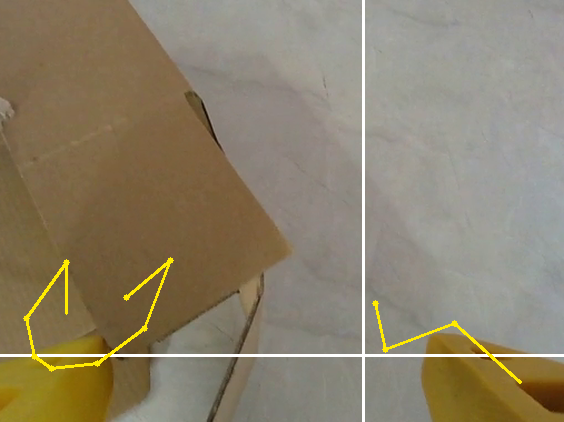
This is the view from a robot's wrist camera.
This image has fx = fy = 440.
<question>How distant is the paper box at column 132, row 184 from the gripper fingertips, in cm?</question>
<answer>5.1 cm</answer>
